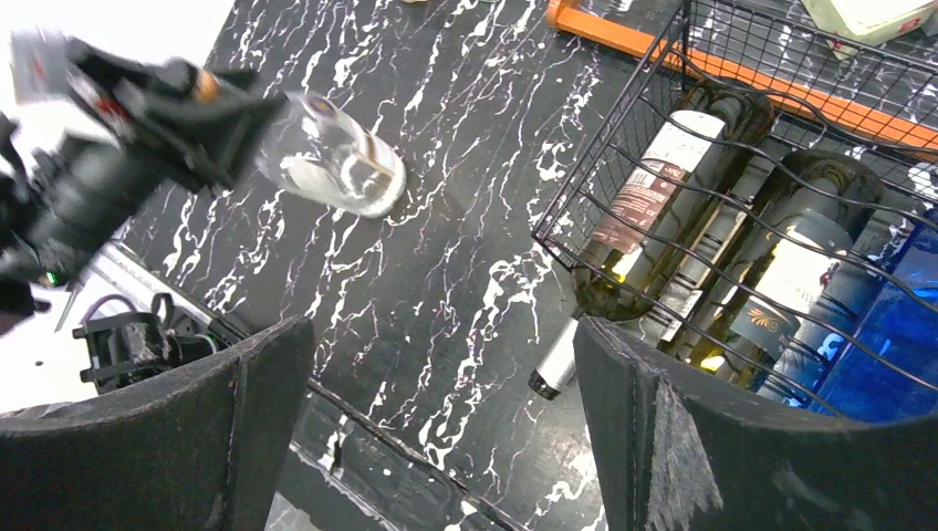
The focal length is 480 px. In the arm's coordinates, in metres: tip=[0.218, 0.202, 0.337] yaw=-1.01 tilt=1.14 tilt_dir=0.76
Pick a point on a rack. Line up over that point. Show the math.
Rack: pixel (848, 113)
Spot straight below the gripper: (593, 362)
Error right in the image ≈ 0.221 m
Error up in the image ≈ 0.193 m
Image right, in the arm's axes = (cos(yaw), sin(yaw)) = (cos(-1.01), sin(-1.01)) = (0.532, -0.847)
Image up, in the arm's axes = (-sin(yaw), cos(yaw)) = (0.847, 0.532)
Move = error right × image right + error up × image up = 0.221 × (0.532, -0.847) + 0.193 × (0.847, 0.532) = (0.281, -0.085) m
Target = tip + move = (0.218, 0.202) + (0.281, -0.085) = (0.499, 0.117) m
Distance to move = √(0.281² + (-0.085)²) = 0.294 m
Lined up already (within 0.02 m)? 0.294 ≥ 0.02, so no
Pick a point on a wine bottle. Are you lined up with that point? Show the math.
Wine bottle: pixel (725, 111)
Spot straight below the gripper: (593, 362)
Error right in the image ≈ 0.124 m
Error up in the image ≈ 0.189 m
Image right, in the arm's axes = (cos(yaw), sin(yaw)) = (cos(-1.01), sin(-1.01)) = (0.532, -0.847)
Image up, in the arm's axes = (-sin(yaw), cos(yaw)) = (0.847, 0.532)
Move = error right × image right + error up × image up = 0.124 × (0.532, -0.847) + 0.189 × (0.847, 0.532) = (0.226, -0.004) m
Target = tip + move = (0.218, 0.202) + (0.226, -0.004) = (0.444, 0.198) m
Distance to move = √(0.226² + (-0.004)²) = 0.226 m
Lined up (within 0.02 m)? 0.226 ≥ 0.02, so no
